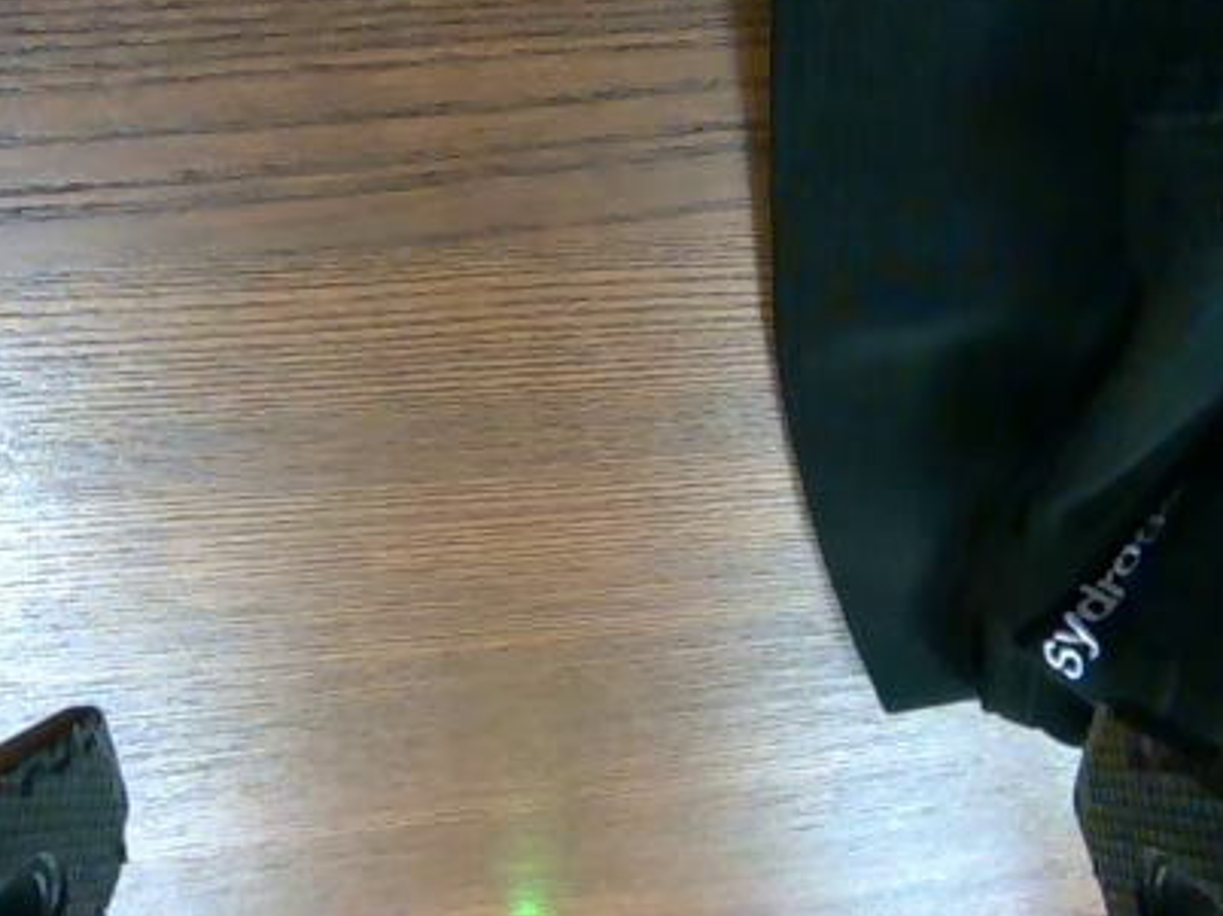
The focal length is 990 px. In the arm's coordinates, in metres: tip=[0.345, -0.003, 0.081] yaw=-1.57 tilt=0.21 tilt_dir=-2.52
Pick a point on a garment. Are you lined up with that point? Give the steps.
Garment: at (1054, 25)
Where the gripper would land: (537, 287)
Gap right in the image ≈ 0.075 m
Gap up in the image ≈ 0.045 m
Image right, in the arm's axes = (cos(yaw), sin(yaw)) = (cos(-1.57), sin(-1.57)) = (0.001, -1.000)
Image up, in the arm's axes = (-sin(yaw), cos(yaw)) = (1.000, 0.001)
Move = gap right × image right + gap up × image up = 0.075 × (0.001, -1.000) + 0.045 × (1.000, 0.001) = (0.045, -0.075) m
New position = tip + move = (0.345, -0.003) + (0.045, -0.075) = (0.390, -0.078) m
Length of the move = √(0.045² + (-0.075)²) = 0.087 m
Lined up (within 0.02 m)? 0.087 ≥ 0.02, so no
